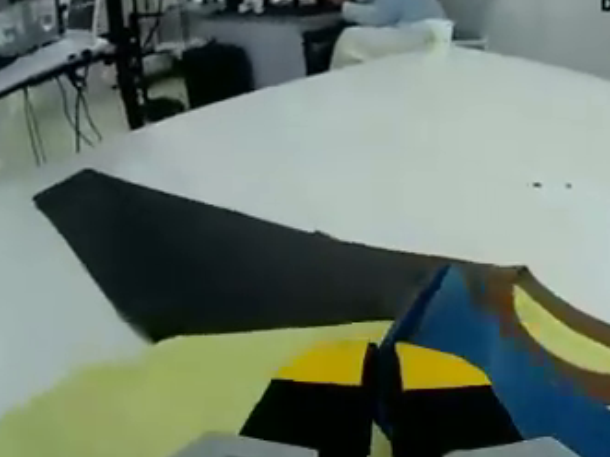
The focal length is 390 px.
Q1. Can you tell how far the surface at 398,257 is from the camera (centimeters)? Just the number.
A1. 26.0

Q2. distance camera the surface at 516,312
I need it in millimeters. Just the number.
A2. 202

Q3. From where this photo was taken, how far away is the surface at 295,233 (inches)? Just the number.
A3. 11.6

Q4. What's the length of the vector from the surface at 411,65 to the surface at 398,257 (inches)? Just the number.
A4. 23.1

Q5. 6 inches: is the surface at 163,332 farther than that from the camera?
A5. yes

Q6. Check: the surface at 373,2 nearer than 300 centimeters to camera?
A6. yes

